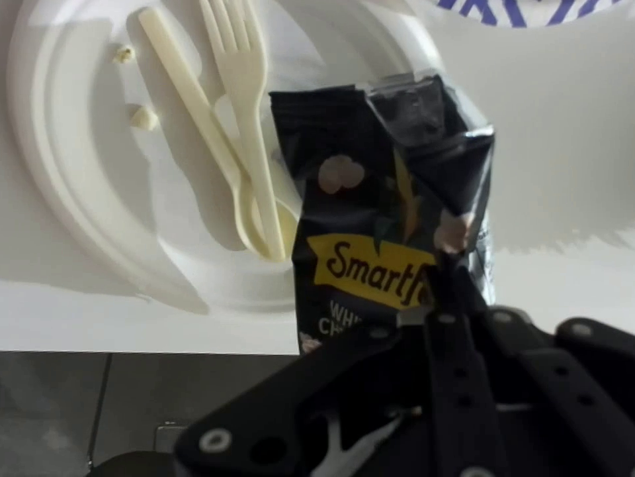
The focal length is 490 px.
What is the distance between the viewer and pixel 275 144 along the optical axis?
0.26m

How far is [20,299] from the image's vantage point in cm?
35.3

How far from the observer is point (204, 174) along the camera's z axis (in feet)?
0.93

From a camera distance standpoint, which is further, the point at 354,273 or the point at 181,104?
the point at 181,104

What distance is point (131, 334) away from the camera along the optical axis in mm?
364

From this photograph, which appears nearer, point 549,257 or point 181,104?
point 181,104

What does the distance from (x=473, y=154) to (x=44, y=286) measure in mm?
315

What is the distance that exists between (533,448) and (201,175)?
0.778 feet

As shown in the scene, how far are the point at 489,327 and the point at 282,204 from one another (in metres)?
0.17

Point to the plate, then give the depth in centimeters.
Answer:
(37, 133), 25.9 centimeters

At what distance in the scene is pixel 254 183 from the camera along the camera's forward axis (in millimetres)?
268

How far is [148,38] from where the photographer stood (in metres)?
0.24

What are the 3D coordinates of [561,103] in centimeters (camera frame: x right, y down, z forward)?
(12.6, -7.0, 24.1)

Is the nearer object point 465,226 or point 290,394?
point 290,394

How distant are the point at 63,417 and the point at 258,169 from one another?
1.73 m

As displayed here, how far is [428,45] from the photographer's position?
0.22 m

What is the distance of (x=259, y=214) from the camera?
282 mm

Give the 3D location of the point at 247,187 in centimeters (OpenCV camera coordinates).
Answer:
(-3.8, -2.8, 27.3)
